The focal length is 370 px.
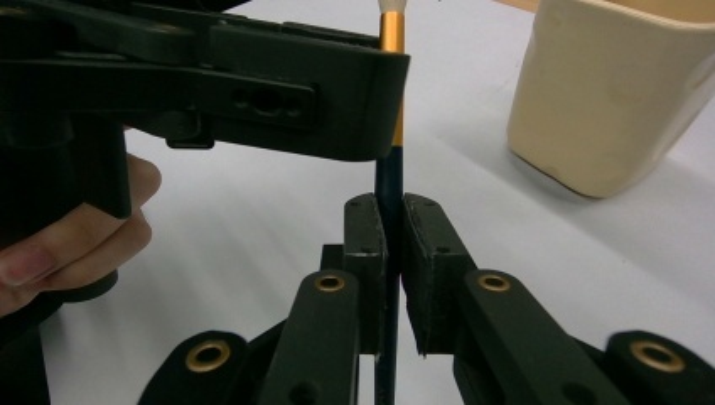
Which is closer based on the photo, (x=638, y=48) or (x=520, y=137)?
(x=638, y=48)

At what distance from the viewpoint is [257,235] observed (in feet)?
0.770

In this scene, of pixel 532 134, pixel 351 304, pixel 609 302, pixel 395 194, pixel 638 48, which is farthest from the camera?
pixel 532 134

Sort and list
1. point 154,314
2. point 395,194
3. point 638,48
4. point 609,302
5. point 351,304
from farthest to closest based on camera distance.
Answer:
point 154,314
point 609,302
point 638,48
point 395,194
point 351,304

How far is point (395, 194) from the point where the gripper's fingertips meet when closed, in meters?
0.022

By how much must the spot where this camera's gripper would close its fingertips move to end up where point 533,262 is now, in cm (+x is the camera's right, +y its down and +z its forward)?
(8.9, 2.7, 9.0)

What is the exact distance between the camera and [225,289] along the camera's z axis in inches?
8.29

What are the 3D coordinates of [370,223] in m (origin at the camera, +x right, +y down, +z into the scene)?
(0.003, 0.005, 0.085)

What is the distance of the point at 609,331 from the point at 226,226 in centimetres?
22.2

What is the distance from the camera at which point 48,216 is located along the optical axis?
139 millimetres

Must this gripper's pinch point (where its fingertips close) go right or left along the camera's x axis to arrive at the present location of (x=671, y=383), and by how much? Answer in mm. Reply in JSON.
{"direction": "right", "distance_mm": 33}

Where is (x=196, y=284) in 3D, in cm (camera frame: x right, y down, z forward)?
(-9.4, 4.8, 21.5)

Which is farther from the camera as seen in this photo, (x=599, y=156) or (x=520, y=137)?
(x=520, y=137)

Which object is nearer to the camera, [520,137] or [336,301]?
[336,301]

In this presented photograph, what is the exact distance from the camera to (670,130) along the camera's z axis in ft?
0.601

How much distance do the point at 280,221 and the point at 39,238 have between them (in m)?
0.125

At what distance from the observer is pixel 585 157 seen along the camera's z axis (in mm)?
204

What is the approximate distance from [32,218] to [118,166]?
2.48 inches

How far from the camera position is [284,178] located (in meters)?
0.267

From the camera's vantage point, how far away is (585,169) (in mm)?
208

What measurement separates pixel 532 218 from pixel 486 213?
2.7cm

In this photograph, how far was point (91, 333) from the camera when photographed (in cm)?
20.0

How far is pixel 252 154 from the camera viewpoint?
0.946ft

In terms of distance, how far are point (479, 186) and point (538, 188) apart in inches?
1.45

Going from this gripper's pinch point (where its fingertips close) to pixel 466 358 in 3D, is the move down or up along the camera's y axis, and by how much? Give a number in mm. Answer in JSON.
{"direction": "down", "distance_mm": 23}

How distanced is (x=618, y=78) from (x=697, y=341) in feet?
0.415

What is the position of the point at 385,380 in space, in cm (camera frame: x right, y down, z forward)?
(0.8, 4.8, 9.9)
